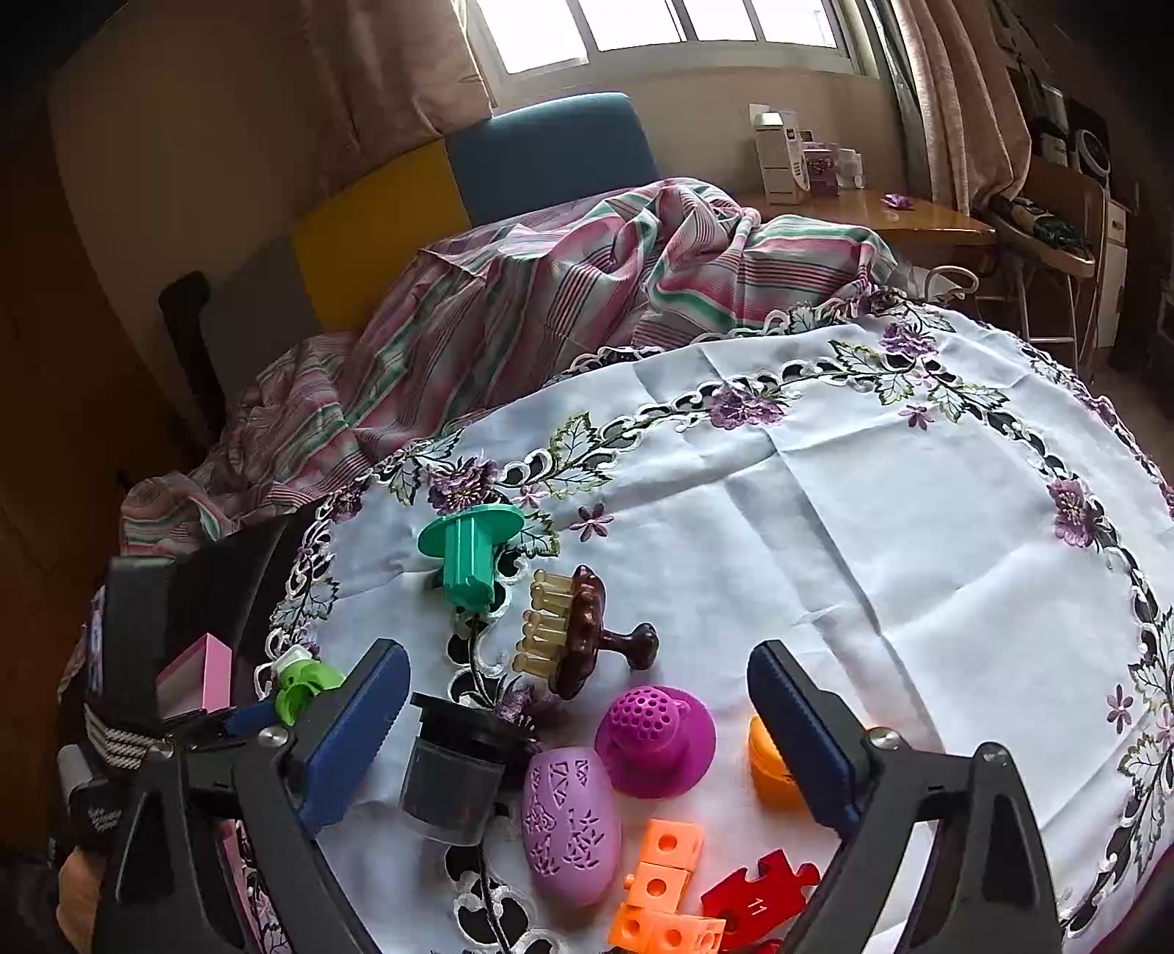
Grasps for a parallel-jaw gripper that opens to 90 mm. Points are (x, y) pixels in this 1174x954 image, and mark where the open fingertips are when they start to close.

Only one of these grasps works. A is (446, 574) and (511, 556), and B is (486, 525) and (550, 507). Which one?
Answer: A

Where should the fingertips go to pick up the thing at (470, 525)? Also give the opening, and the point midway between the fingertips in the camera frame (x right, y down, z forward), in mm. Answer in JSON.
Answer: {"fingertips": [[431, 577], [528, 550]], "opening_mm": 70, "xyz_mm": [-64, 34, 287]}

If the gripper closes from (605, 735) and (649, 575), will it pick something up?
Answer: No

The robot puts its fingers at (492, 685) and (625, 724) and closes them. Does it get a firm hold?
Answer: No

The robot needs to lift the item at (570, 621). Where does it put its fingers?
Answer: [[519, 631], [633, 652]]

